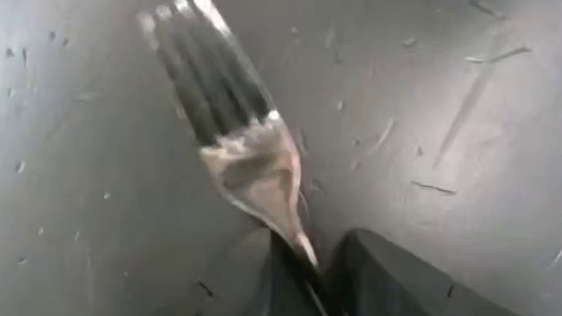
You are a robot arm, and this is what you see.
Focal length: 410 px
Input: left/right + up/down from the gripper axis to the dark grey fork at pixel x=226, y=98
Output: 0.023m left and 0.037m up
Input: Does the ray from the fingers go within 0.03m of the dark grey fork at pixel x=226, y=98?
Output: nope
